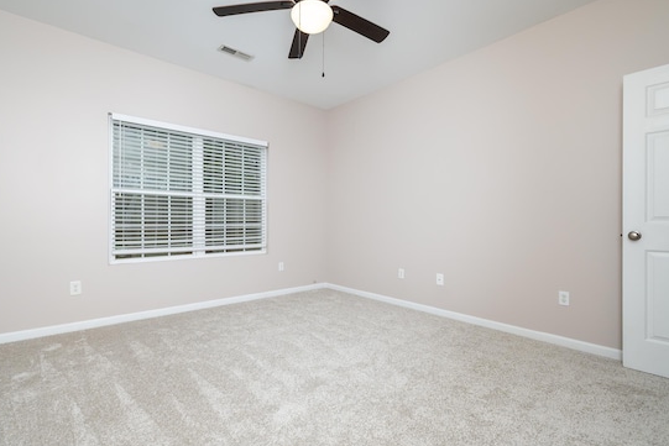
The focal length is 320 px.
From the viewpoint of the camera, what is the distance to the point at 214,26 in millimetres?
2712

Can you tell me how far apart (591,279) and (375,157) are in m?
2.55

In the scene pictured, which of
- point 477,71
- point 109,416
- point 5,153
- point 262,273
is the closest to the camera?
point 109,416

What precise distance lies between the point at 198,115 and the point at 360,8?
2121 mm

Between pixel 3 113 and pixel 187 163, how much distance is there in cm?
152

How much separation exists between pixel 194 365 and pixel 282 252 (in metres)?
2.27

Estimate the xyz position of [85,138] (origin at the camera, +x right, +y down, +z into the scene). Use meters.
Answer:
(-2.36, -0.79, 2.85)

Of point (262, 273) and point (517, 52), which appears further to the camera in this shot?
point (262, 273)

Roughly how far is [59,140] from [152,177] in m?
0.81

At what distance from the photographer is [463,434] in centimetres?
156

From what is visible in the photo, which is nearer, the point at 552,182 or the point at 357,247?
the point at 552,182

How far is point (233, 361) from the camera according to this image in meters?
2.26

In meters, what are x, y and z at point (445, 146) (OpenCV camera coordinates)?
(1.19, -0.83, 3.48)

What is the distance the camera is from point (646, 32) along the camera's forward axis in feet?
7.77

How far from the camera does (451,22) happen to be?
2.76 metres

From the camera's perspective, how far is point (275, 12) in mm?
2547

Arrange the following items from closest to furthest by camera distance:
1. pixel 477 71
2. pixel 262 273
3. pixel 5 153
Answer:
pixel 5 153, pixel 477 71, pixel 262 273

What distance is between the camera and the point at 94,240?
9.48ft

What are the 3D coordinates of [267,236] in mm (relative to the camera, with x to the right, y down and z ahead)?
(-918, 184, 4219)

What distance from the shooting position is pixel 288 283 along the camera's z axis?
4.43 metres

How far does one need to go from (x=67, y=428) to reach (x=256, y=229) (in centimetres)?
287

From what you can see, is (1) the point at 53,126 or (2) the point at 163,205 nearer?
(1) the point at 53,126

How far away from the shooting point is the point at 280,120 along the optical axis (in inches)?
171
